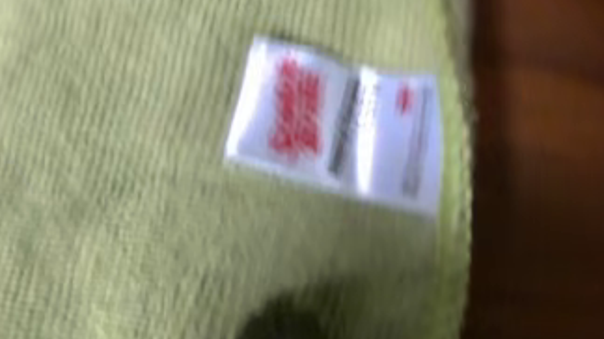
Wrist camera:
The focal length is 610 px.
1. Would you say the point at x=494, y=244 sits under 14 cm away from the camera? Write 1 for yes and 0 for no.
1
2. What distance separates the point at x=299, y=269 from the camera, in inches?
3.9 in
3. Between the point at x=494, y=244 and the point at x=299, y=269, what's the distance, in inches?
1.2 in
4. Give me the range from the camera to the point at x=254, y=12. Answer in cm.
10.5 cm
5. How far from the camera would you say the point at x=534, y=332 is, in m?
0.096 m
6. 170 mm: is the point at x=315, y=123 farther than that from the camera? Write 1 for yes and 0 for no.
0
